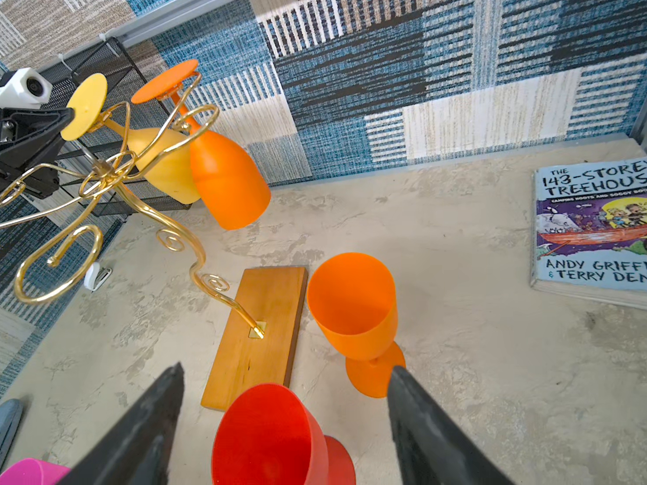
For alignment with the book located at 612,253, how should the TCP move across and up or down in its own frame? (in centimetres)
Right by 37.5 cm / down by 9.7 cm.

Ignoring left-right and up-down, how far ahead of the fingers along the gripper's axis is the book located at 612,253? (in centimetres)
About 22.9 cm.

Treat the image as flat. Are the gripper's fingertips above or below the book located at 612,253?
Below.

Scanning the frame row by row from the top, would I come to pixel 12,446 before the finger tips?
No.

